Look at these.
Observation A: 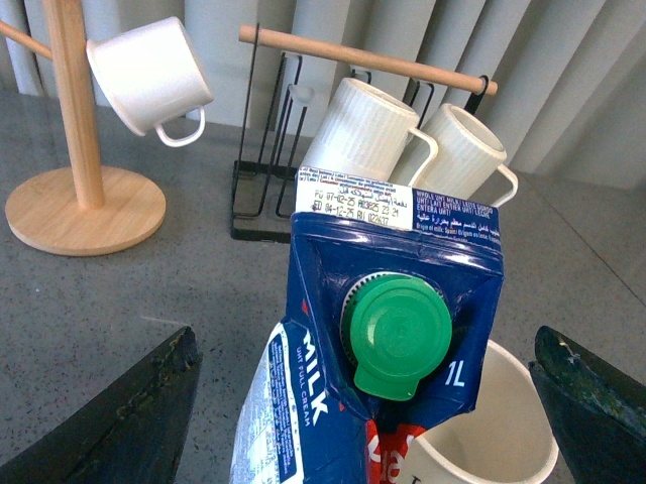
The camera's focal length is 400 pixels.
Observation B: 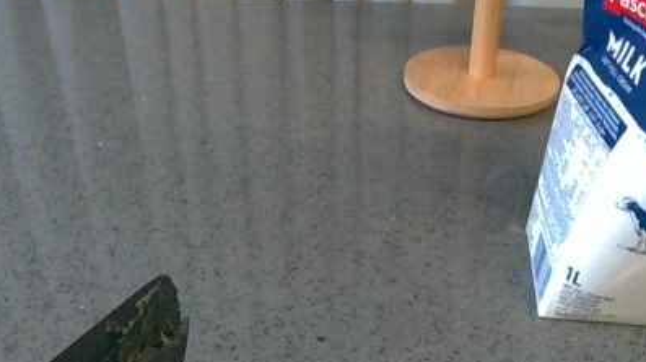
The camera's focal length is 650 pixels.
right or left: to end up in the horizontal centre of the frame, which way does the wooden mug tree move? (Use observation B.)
left

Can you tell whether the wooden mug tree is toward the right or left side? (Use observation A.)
left

